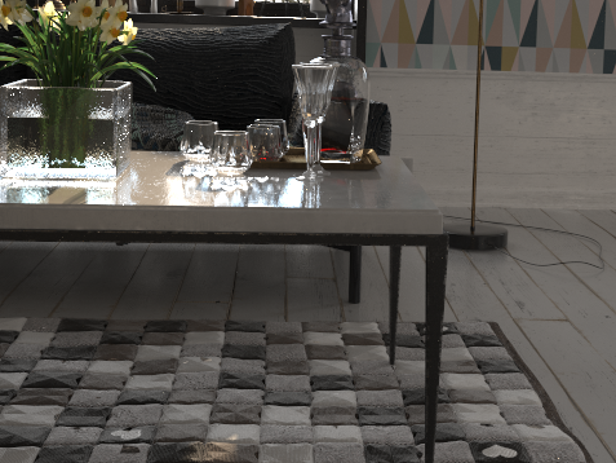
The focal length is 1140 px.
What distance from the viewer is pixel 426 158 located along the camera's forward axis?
16.1 feet

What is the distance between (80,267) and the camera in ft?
12.3

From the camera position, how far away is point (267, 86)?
3.76 metres

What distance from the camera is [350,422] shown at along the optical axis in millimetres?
2364

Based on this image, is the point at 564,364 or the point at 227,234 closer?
the point at 227,234

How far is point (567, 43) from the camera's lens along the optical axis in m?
4.84

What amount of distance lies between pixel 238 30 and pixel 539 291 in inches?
51.6

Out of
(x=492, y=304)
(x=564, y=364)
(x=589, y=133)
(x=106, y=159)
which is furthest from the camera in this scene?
(x=589, y=133)

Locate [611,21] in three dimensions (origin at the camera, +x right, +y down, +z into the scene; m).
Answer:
(1.32, -0.91, 4.82)

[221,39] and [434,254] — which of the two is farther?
[221,39]

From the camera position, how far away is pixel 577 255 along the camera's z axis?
402cm

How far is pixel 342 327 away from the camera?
3035mm

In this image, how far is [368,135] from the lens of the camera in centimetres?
325

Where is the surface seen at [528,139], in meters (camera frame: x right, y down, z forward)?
(0.96, -0.40, 4.91)

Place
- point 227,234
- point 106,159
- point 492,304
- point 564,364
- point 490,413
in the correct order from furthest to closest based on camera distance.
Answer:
point 492,304, point 564,364, point 490,413, point 106,159, point 227,234

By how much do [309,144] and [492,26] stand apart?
277cm

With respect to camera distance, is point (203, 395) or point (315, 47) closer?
point (203, 395)

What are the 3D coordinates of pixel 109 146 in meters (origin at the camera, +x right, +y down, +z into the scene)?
(-0.38, -0.16, 2.20)

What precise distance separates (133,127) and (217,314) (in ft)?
2.03

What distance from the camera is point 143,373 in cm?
267

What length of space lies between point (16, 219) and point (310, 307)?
1446 mm

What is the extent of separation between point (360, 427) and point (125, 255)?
175 cm

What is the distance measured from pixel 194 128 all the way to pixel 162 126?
39.0 inches
